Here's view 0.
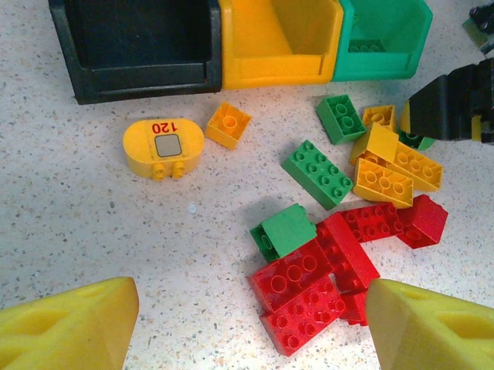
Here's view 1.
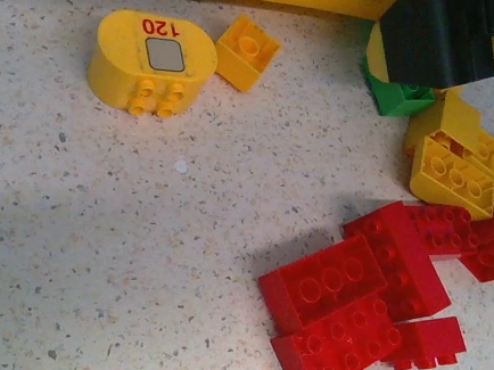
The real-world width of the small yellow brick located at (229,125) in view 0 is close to 1.3in.
